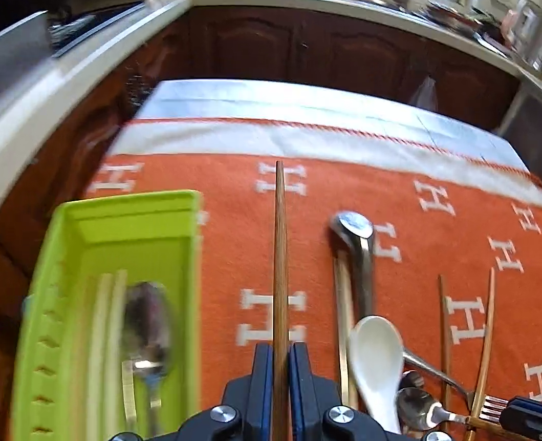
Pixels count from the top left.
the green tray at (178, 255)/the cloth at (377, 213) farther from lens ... cloth
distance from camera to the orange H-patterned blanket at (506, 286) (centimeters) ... 25.6
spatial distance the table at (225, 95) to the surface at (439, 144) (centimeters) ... 32.5
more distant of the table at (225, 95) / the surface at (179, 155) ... table at (225, 95)
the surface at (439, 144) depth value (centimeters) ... 42.1
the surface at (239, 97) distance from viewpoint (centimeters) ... 43.9
